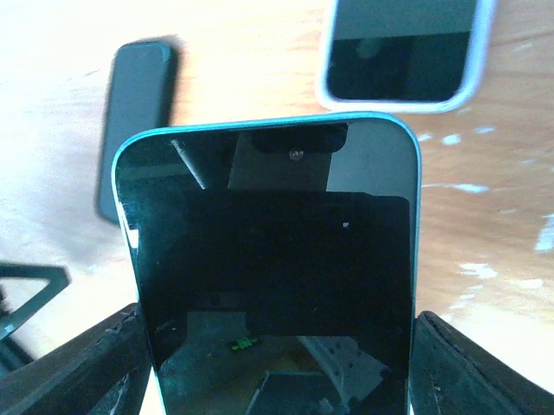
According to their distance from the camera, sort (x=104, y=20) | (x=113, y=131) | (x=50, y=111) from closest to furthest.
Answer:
(x=113, y=131), (x=104, y=20), (x=50, y=111)

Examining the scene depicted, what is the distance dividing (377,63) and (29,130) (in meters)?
0.43

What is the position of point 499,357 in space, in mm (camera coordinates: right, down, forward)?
(98, 67, 148)

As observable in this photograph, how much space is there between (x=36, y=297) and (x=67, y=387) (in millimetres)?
245

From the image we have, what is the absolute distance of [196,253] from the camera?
8.4cm

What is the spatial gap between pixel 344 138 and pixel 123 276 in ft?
0.93

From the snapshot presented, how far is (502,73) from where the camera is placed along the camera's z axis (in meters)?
0.15

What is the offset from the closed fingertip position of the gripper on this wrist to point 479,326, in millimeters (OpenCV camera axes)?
(91, 22, 56)

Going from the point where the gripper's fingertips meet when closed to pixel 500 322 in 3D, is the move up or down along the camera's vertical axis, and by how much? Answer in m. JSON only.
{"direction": "down", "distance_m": 0.019}

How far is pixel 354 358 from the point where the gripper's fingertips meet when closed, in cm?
2.2

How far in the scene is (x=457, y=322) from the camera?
157 mm

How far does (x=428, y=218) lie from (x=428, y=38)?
0.08 m

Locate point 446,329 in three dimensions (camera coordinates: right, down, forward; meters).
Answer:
(0.039, 0.029, 0.077)

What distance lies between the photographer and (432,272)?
0.16 m

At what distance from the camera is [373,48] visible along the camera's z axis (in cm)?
16.8

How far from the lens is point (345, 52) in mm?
176

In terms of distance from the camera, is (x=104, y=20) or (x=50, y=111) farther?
(x=50, y=111)

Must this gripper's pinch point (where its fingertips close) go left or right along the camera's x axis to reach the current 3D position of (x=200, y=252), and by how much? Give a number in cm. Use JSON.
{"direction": "left", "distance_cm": 2.0}

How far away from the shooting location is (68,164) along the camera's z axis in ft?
1.17

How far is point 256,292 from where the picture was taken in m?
0.09

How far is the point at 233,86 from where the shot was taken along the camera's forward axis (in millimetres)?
233

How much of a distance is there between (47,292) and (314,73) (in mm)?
251

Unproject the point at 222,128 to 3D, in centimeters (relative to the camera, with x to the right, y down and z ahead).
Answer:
(-1.2, -1.8, 7.7)

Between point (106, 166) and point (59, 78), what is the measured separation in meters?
0.16

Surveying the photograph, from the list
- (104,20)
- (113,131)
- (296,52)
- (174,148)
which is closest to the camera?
(174,148)

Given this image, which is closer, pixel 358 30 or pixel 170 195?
pixel 170 195

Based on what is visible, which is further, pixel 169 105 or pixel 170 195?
pixel 169 105
